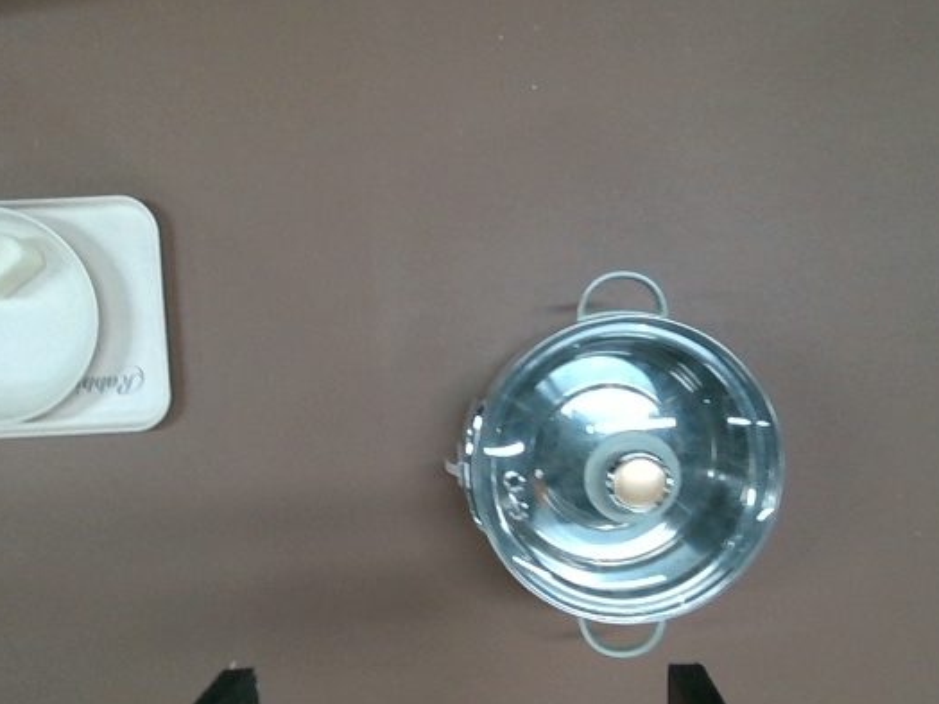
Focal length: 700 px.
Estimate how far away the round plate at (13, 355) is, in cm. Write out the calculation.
True size ≈ 19.7 cm
Opposite edges: (15, 212), (15, 420)
Apparent size = 420 − 212 = 208 px
Depth = focal length × true size ÷ apparent size = 700 × 19.7 ÷ 208 = 66.3 cm
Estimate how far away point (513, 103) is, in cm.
64.9
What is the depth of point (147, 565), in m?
0.672
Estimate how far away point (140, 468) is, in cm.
66.7
